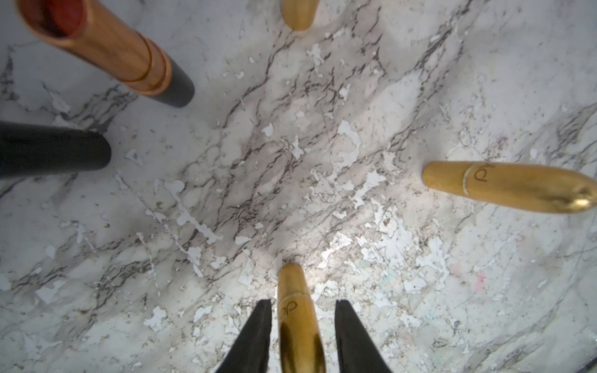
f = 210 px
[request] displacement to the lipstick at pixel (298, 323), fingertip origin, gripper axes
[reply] Travel 0.1 cm to the left, 0.2 cm down and 0.6 cm back.
